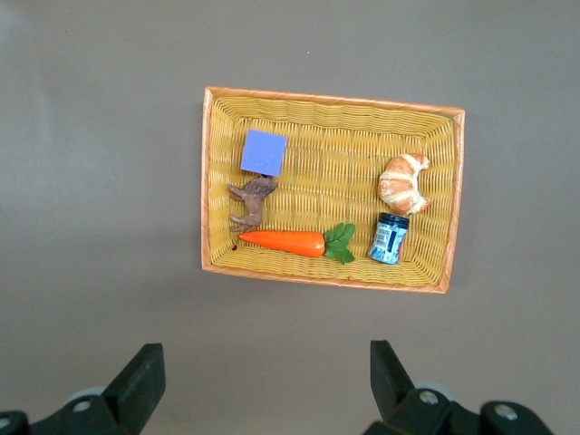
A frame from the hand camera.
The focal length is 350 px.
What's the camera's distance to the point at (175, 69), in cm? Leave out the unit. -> 58.2
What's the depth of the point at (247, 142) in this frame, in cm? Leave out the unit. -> 52.5
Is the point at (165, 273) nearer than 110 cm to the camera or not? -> Yes
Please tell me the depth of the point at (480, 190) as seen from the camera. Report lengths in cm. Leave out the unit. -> 59.6
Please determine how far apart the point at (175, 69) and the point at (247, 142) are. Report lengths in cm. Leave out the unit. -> 19.6
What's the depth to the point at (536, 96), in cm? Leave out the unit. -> 57.7
